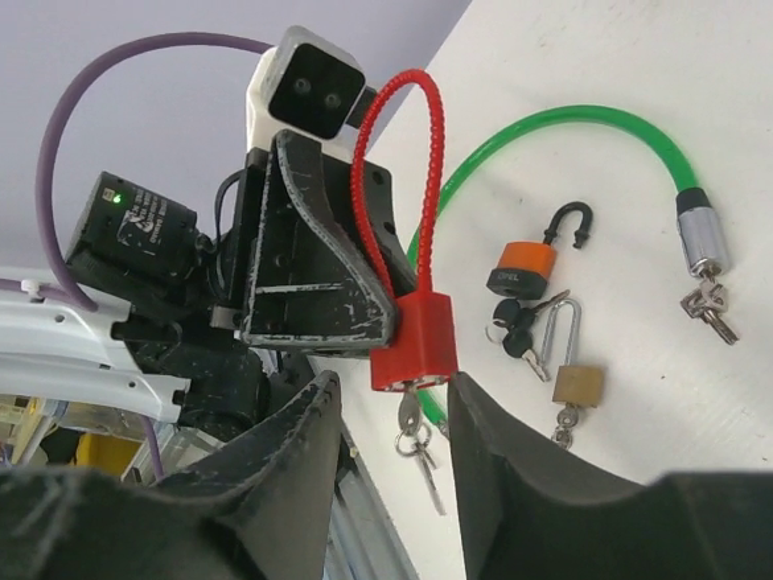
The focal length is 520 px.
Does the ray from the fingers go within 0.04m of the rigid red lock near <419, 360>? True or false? true
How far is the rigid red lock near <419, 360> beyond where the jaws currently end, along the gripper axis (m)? 0.018
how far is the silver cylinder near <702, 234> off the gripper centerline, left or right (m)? right by 0.181
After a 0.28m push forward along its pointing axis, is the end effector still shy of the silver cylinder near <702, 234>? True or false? false
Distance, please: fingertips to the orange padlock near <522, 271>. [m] 0.264
